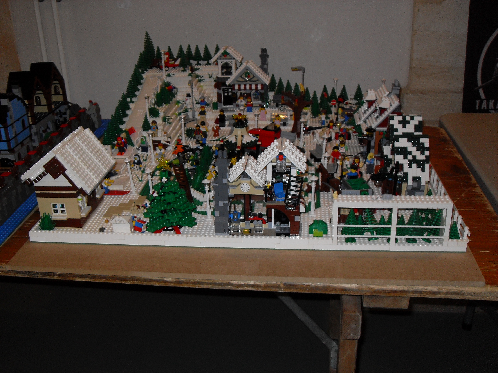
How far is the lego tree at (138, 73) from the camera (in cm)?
152.5
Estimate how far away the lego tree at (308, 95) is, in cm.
168.2
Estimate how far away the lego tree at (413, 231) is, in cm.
87.8
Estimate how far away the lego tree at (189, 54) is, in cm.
163.2
